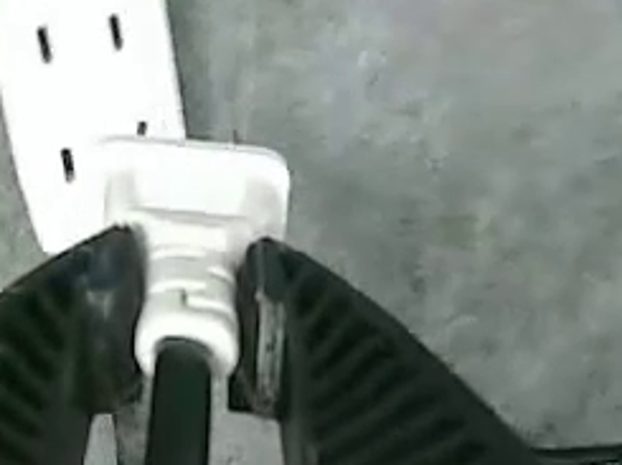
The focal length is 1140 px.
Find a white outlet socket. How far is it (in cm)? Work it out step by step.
Pixel: (79, 31)
Edge pixels: (6, 118), (178, 84)
Span in pixels = √((178 - 6)² + (118 - 84)²) = 175 px
Actual span ≈ 2.9 cm
Depth = focal length × actual span / span in pixels = 1140 × 2.9 / 175 = 18.9 cm
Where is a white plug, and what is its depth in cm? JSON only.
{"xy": [199, 202], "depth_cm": 13.8}
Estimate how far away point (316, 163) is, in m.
0.23
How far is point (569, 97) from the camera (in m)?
0.23
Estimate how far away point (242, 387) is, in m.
0.12
